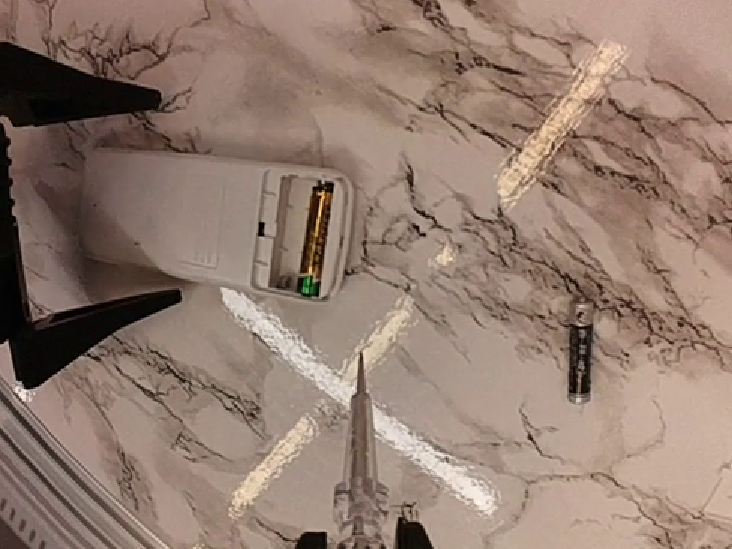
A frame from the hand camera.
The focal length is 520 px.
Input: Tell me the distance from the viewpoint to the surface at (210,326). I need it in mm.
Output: 233 mm.
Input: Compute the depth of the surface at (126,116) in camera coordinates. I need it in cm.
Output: 22.7 cm.
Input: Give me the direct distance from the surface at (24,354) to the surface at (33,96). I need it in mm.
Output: 102 mm.
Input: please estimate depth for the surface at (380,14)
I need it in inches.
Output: 7.8 in.
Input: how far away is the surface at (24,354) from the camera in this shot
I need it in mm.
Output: 165 mm.
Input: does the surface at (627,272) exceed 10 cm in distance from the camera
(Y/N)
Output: Y.
